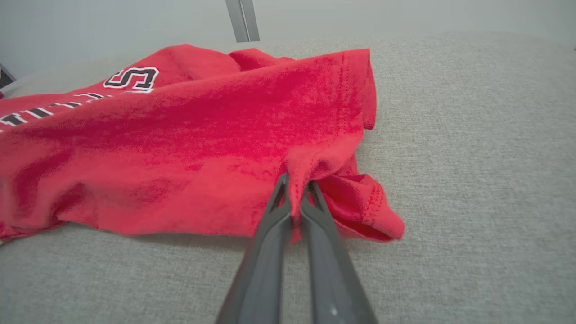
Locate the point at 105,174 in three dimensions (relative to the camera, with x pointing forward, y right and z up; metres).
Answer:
(0.150, -0.126, -0.009)

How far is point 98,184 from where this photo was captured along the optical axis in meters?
0.146

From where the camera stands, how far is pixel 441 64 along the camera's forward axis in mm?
239

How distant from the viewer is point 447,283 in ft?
0.355

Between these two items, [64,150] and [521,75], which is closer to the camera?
[64,150]

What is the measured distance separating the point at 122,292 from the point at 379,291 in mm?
142

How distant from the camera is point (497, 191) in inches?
5.24

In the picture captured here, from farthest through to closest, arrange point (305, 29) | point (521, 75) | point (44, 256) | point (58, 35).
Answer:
point (58, 35) → point (305, 29) → point (521, 75) → point (44, 256)

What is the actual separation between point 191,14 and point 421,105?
2.297ft

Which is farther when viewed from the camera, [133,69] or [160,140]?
[133,69]

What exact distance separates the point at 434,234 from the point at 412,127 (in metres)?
0.088

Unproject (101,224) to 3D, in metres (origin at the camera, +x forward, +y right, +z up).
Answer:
(0.147, -0.127, -0.043)

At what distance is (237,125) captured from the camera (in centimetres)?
16.0

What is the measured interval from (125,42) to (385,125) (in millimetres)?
882

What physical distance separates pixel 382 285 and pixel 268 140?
0.362 feet

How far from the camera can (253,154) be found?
15.6 centimetres

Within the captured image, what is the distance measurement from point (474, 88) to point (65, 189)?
346 mm

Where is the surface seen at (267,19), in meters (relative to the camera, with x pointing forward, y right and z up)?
(0.621, -0.055, 0.403)

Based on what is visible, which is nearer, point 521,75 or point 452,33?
point 521,75

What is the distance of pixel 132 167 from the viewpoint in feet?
0.507

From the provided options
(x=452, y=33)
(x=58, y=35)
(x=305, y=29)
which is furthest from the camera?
(x=58, y=35)

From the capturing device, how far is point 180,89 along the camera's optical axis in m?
0.149

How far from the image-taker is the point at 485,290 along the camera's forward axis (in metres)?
0.103
